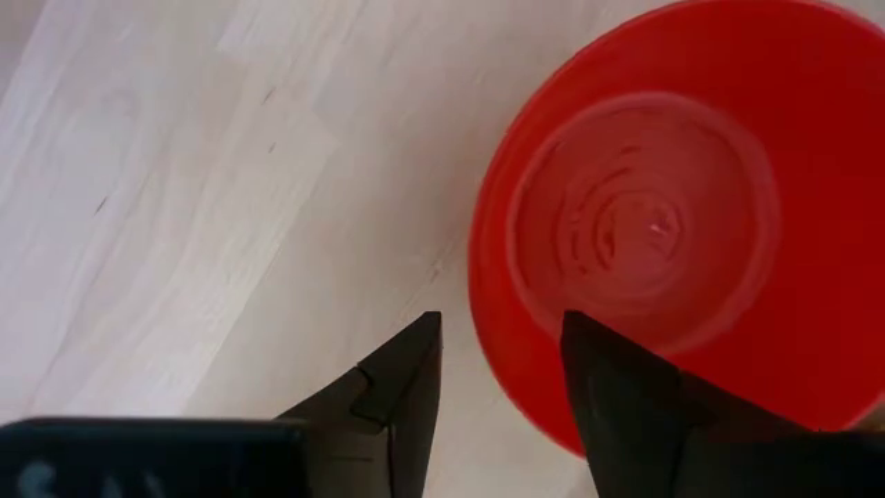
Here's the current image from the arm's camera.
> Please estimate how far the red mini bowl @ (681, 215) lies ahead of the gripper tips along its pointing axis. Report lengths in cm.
4.8 centimeters
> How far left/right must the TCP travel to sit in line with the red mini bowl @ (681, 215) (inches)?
right 2.7 inches
